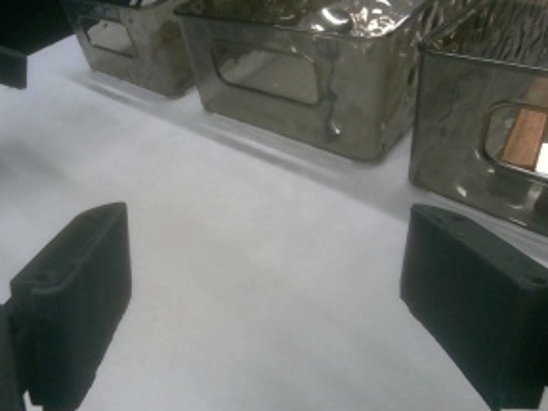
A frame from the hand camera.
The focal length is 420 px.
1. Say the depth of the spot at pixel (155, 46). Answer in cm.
roughly 30.8 centimeters
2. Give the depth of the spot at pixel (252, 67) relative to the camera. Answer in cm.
roughly 27.1 centimeters
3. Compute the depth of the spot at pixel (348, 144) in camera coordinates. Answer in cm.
roughly 24.2 centimeters
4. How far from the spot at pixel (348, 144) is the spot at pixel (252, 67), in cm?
roughly 8.4 centimeters
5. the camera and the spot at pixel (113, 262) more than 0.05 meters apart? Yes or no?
yes
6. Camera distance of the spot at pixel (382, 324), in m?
roughly 0.177 meters
